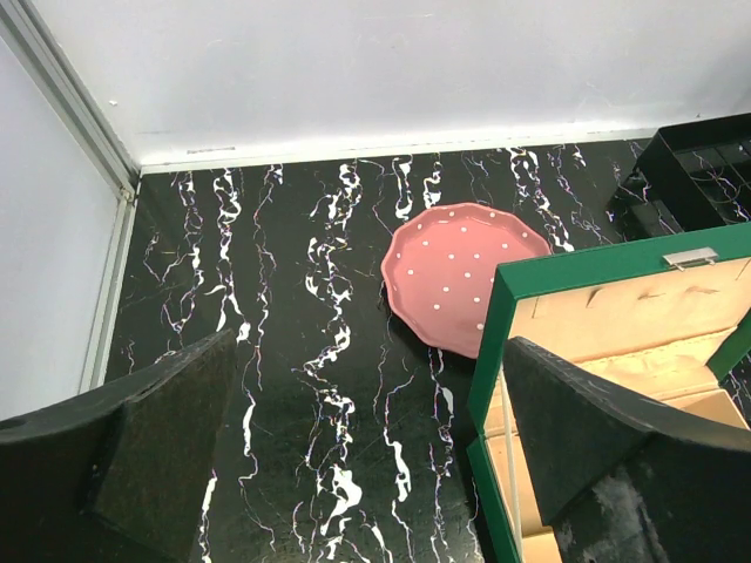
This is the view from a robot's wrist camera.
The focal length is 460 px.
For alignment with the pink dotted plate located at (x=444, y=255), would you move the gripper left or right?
The pink dotted plate located at (x=444, y=255)? right.
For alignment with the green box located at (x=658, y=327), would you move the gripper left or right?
The green box located at (x=658, y=327)? right.
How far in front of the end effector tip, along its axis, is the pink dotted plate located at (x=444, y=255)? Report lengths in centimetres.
Roughly 29.1 centimetres ahead of the tips.
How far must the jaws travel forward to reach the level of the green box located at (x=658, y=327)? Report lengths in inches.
Estimated 5.0 inches.
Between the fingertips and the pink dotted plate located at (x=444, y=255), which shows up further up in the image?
The pink dotted plate located at (x=444, y=255) is further up in the image.
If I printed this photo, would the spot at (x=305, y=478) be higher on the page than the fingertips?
No.
